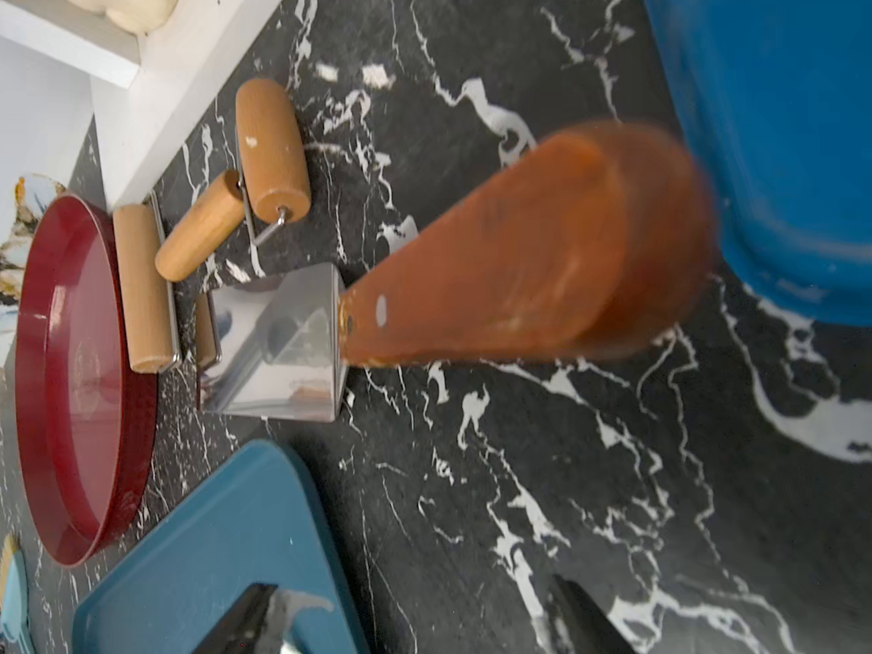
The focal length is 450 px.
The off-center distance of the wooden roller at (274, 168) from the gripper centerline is 65 mm to the left.
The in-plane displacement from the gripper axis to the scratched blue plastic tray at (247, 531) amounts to 93 mm to the left and 108 mm down.
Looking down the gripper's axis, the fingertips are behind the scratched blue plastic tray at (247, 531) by 118 mm.
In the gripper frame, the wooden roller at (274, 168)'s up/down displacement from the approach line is 65 mm up.
